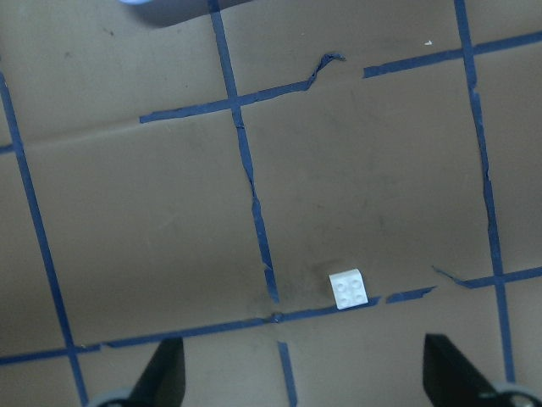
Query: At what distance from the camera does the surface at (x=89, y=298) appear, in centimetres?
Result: 44.0 cm
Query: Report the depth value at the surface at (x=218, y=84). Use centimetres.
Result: 40.9 cm
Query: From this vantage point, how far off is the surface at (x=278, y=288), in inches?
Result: 17.0 in
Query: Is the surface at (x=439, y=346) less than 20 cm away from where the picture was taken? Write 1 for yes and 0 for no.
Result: 1
